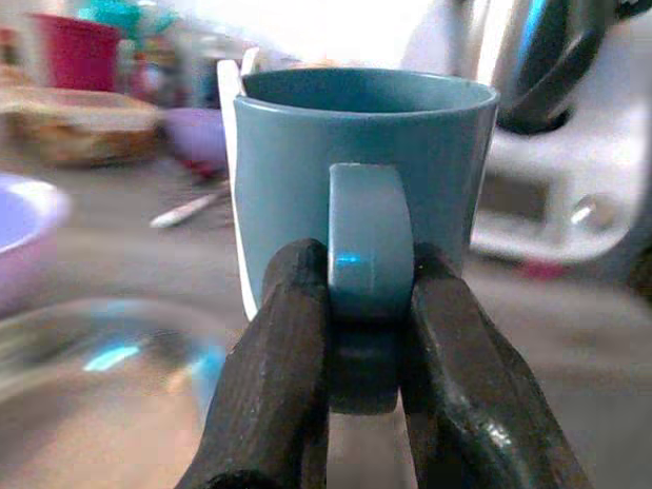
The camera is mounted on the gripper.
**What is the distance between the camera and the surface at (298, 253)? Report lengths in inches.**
3.3 in

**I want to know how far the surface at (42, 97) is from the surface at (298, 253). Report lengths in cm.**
44.8 cm

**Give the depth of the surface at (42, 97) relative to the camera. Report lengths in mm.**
411 mm

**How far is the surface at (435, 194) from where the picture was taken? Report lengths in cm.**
11.3 cm

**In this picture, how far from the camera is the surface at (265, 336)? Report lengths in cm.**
6.3 cm

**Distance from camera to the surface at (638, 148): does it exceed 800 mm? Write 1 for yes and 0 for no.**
0

